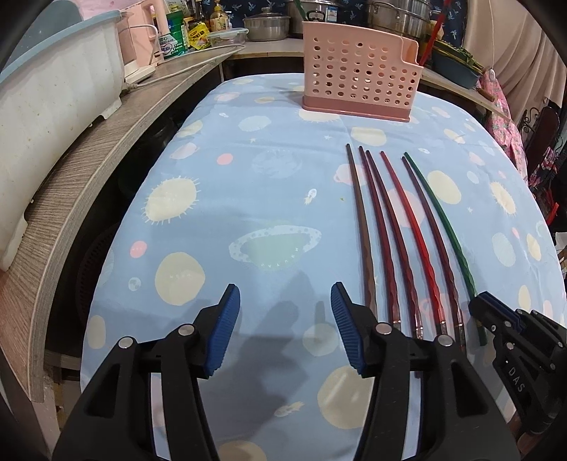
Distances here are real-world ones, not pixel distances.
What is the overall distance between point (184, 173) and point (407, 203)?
24.3 cm

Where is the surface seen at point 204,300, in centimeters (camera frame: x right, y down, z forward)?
(-6.1, 5.3, 15.1)

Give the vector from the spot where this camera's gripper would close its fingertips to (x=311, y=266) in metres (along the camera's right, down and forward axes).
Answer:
(0.021, -0.007, 0.034)

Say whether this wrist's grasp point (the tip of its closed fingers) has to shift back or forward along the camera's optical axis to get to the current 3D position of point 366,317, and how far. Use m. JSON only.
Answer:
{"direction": "back", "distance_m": 0.046}

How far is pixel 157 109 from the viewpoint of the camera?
0.222 meters

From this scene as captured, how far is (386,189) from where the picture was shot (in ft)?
0.672

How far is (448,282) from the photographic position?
14.7 cm

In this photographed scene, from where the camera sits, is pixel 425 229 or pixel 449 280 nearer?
pixel 449 280

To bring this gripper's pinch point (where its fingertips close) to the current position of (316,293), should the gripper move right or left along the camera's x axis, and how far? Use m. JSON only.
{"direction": "right", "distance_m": 0.024}

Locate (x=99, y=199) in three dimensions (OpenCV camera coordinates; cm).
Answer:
(-46.4, -7.6, 39.8)

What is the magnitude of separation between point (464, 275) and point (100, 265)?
634 mm

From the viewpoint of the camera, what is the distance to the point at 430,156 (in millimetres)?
238

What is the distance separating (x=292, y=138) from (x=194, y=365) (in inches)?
10.07

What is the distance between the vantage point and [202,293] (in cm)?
15.4

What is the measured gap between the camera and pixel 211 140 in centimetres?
26.0

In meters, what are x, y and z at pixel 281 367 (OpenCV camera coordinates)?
(-0.002, 0.092, 0.125)

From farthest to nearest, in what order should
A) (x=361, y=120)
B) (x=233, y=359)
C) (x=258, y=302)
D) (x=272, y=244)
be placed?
(x=361, y=120)
(x=272, y=244)
(x=258, y=302)
(x=233, y=359)

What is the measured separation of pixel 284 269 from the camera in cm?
16.4

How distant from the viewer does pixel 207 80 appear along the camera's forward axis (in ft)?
1.459

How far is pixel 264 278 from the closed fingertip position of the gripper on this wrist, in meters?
0.033

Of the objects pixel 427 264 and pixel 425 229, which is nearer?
pixel 427 264

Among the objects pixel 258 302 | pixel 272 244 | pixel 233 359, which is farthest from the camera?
pixel 272 244

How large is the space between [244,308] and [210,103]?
357mm

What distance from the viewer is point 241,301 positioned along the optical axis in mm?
151

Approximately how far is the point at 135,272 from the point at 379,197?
0.243 meters

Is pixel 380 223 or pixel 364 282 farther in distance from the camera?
pixel 380 223

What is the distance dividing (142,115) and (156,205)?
0.413 feet
